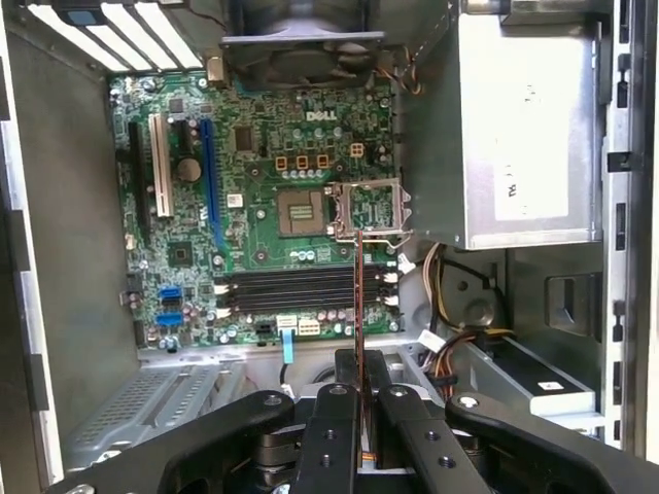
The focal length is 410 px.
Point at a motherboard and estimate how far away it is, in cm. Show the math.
Location: (248, 189)
Edges: (123, 215), (399, 199)
Apparent size = sqrt((399 - 123)^2 + (215 - 199)^2) = 276 px
True size: about 24.4 cm
Distance from the camera = focal length * true size / apparent size = 410 * 24.4 / 276 = 36.2 cm
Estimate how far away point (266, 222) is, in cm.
36.7
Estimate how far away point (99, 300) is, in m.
0.320
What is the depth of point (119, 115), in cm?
35.0
